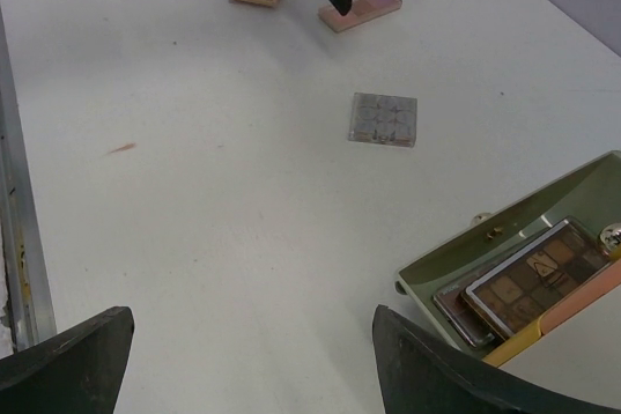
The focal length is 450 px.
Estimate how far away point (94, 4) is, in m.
0.642
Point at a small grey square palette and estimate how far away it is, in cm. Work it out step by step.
Position in the image: (382, 118)
Edges: (351, 116), (416, 122)
Size in pixels = √((416 − 351)² + (122 − 116)²) = 65 px
Physical size ≈ 7.0 cm
Distance from the camera = focal length × physical size / size in pixels = 450 × 7.0 / 65 = 48.5 cm
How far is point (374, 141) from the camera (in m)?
0.485
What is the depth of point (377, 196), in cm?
45.2
